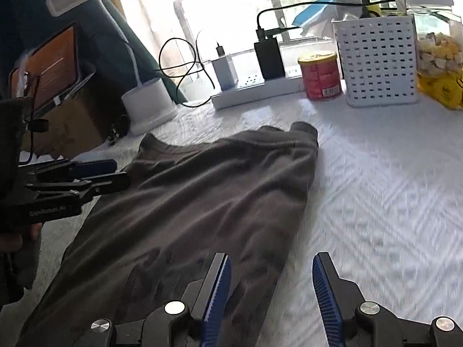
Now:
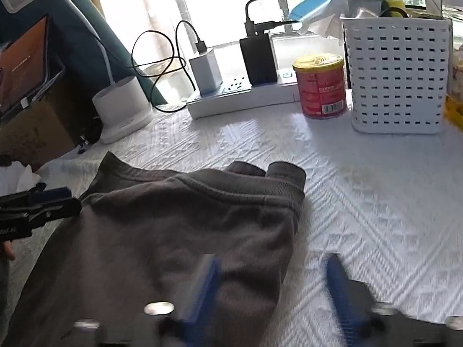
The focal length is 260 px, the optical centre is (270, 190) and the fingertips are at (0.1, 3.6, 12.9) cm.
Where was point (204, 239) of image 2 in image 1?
[249, 176]
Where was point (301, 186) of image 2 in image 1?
[315, 138]
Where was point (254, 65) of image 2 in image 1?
[266, 63]
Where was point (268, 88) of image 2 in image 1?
[278, 81]
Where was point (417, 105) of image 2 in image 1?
[394, 81]
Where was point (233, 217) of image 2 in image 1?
[271, 158]
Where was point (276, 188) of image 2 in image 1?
[301, 136]
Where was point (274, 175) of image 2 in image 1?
[297, 129]
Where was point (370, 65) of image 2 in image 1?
[355, 53]
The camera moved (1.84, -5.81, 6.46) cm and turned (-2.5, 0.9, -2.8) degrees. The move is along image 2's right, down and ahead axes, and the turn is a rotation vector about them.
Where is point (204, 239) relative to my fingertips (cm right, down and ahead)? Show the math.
Same point in image 1: (249, 176)
Lens distortion: small
With the camera's turn undone = (249, 176) rotated by (2.5, -0.9, 2.8) degrees = (246, 163)
Disparity in y = 163 − 239 = -76 px
Pixels from centre = 163 − 190 = -27 px
Depth = (focal length × move down − pixels from centre × move ahead) ÷ disparity = (260 × (-5.81) − (-27) × 6.46) ÷ (-76) = (-1510.6 − (-174.42)) ÷ (-76) = -1336.18 ÷ (-76) = 17.6 cm
Right of the camera ≈ -4.6 cm
Down from the camera ≈ 3.5 cm
Offset = (right, down, depth) − fingertips = (-4.6, 3.5, 17.6) − (0.1, 3.6, 12.9) = (-4.7, -0.1, 4.7) cm
If I closed now, would that point be between the fingertips? no
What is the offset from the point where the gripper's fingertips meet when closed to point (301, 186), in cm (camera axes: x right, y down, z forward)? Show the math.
Same point in image 1: (315, 138)
Lens distortion: small
With the camera's turn undone = (315, 138) rotated by (2.5, -0.9, 2.8) degrees = (314, 128)
Disparity in y = 128 − 186 = -58 px
Pixels from centre = 128 − 190 = -62 px
Depth = (focal length × move down − pixels from centre × move ahead) ÷ disparity = (260 × (-5.81) − (-62) × 6.46) ÷ (-58) = (-1510.6 − (-400.52)) ÷ (-58) = -1110.08 ÷ (-58) = 19.1 cm
Right of the camera = (x − centre x) × depth ÷ focal length = (301 − 270) × 19.1 ÷ 260 = 2.3 cm
Down from the camera = (y − centre y) × depth ÷ focal length = (186 − 190) × 19.1 ÷ 260 = -0.3 cm
Offset = (right, down, depth) − fingertips = (2.3, -0.3, 19.1) − (0.1, 3.6, 12.9) = (2.2, -3.9, 6.2) cm
If I closed now, would that point be between the fingertips? no
